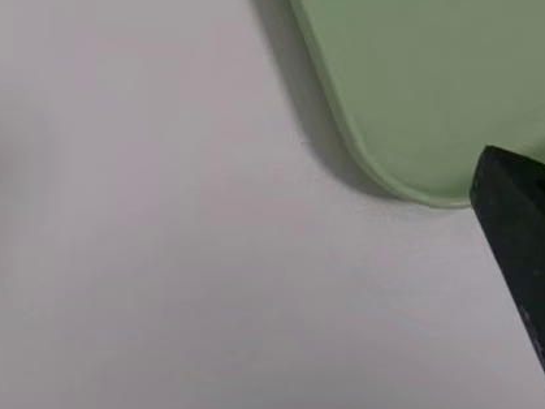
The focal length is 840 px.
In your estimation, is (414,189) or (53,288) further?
(414,189)

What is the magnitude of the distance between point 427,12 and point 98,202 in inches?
4.46

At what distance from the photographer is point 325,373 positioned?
0.255 meters

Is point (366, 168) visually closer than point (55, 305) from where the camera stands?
No

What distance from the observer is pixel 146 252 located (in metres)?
0.238

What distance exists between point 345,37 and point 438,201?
2.14 inches

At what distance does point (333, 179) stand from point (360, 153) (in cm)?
1.3

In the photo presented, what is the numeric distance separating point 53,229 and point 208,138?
0.052 metres

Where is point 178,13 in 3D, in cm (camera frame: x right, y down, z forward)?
(-2.7, -5.5, 24.1)

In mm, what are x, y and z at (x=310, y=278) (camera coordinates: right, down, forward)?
(10, 22, 254)

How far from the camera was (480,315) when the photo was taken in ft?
0.890

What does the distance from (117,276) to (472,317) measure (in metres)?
0.109

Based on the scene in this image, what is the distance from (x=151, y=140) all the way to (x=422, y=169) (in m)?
0.081

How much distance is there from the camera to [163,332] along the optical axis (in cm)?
23.9

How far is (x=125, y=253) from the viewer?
9.29 inches

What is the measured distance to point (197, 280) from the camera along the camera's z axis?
0.243 metres

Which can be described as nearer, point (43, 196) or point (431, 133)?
point (43, 196)

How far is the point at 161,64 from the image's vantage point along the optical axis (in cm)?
24.0

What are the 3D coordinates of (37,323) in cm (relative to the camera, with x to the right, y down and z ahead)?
(-6.6, 3.3, 22.8)

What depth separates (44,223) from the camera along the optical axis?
228 mm

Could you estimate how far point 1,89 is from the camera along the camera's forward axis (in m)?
0.225
